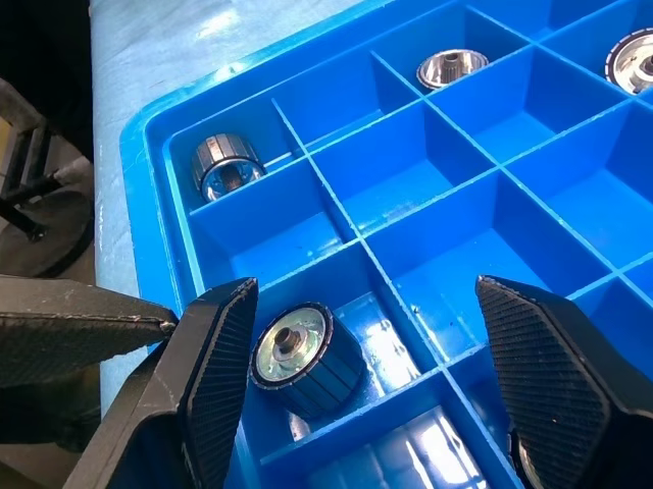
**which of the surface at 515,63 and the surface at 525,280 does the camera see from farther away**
The surface at 515,63

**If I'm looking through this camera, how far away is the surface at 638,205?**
15.7 centimetres

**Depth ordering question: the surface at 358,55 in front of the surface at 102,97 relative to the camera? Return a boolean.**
True

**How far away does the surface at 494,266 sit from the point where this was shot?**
15.9 centimetres

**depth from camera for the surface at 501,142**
19.4 centimetres

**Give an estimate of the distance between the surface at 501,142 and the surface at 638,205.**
6.2 centimetres

